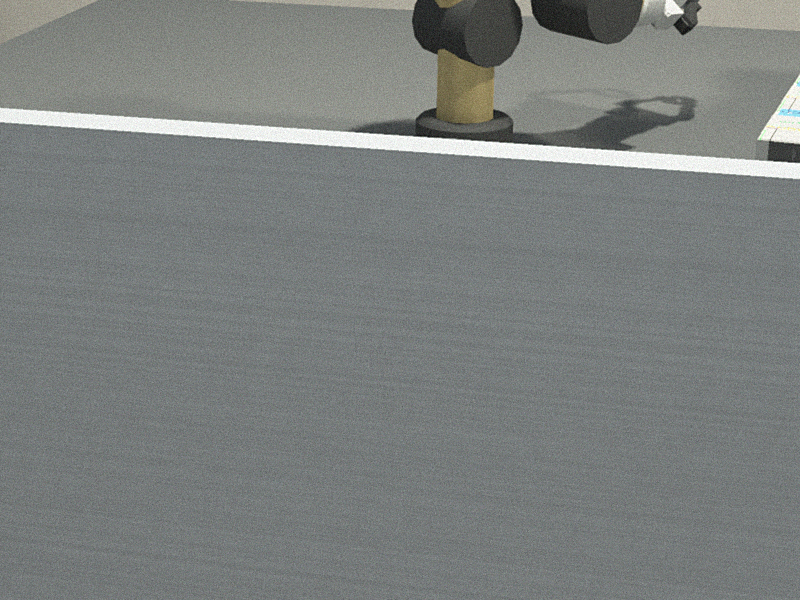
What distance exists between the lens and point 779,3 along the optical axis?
410.0 centimetres

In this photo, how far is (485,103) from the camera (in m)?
1.63

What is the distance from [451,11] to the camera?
1.59 metres

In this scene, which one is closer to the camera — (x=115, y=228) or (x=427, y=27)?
(x=115, y=228)

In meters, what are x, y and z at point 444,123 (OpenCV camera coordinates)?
(0.043, -0.169, 1.629)

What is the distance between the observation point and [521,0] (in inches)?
163.96

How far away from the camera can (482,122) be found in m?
1.64

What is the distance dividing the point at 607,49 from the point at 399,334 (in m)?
1.56

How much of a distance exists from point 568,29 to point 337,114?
30.4cm

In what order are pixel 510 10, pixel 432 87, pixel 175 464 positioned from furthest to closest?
pixel 432 87, pixel 510 10, pixel 175 464

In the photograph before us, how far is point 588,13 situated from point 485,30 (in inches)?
3.82

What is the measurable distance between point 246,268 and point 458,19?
98.2cm

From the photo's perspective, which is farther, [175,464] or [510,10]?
[510,10]

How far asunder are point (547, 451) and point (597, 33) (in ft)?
3.29

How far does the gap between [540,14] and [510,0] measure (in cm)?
3.9

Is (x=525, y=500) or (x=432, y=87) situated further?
(x=432, y=87)

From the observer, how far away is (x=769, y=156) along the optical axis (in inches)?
35.29

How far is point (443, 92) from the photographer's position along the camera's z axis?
1631 millimetres

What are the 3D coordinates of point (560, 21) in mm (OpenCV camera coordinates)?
(151, -262, 1604)

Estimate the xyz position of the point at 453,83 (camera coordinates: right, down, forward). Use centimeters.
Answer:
(5.1, -20.6, 162.0)

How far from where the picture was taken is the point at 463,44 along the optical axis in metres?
1.58

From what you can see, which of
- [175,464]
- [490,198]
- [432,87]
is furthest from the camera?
[432,87]

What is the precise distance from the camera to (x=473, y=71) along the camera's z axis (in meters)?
1.61
